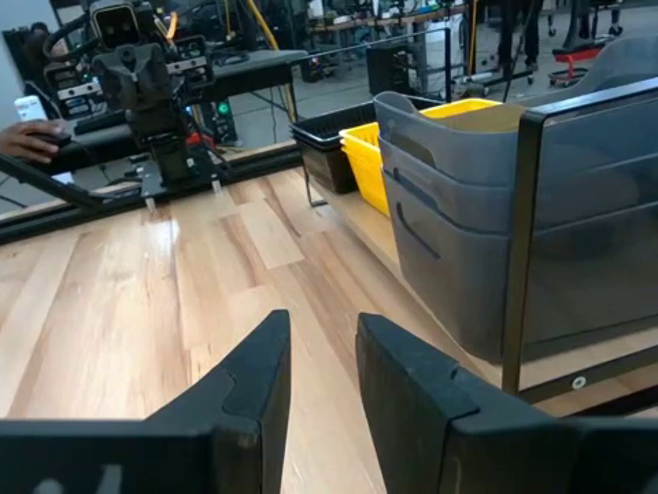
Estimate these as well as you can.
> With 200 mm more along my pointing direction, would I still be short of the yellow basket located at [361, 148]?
Yep
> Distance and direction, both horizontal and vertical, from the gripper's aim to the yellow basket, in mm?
Right by 54 mm; up by 1 mm
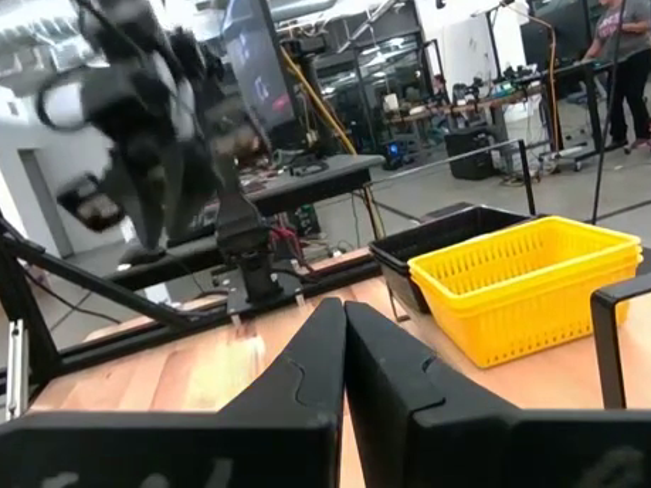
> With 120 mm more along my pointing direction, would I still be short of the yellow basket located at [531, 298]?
Yep
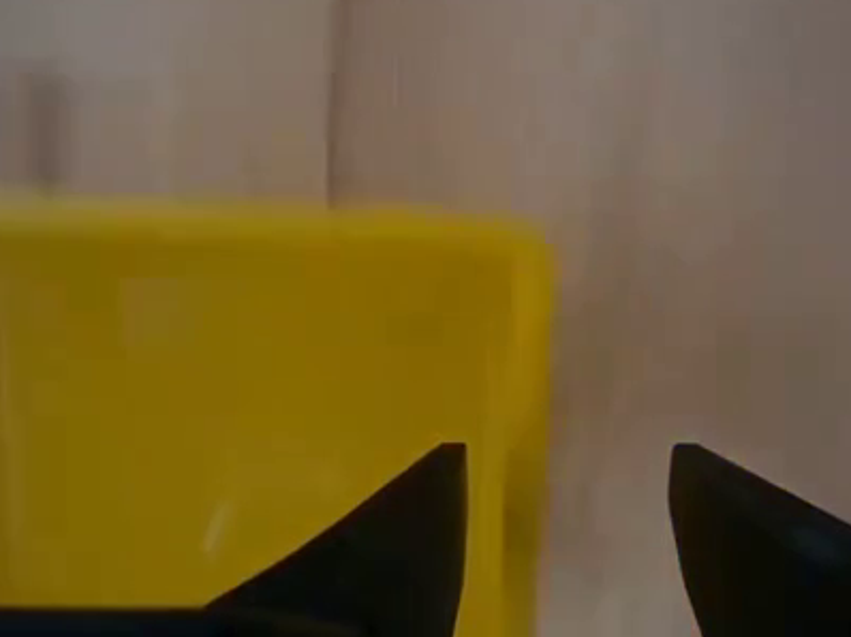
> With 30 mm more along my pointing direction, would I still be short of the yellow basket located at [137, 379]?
Yep
